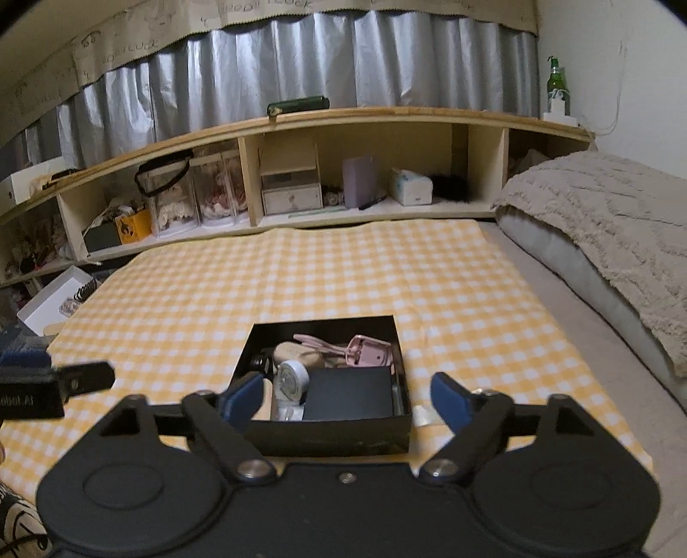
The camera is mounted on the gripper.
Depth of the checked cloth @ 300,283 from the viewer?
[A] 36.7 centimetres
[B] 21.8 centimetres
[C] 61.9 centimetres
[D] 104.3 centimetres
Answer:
[C] 61.9 centimetres
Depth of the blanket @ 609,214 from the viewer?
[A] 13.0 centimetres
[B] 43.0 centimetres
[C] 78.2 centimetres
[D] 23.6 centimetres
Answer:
[B] 43.0 centimetres
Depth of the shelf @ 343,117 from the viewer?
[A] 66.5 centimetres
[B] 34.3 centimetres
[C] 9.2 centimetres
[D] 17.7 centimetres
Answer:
[A] 66.5 centimetres
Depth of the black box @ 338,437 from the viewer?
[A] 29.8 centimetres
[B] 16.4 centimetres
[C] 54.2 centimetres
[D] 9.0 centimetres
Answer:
[A] 29.8 centimetres
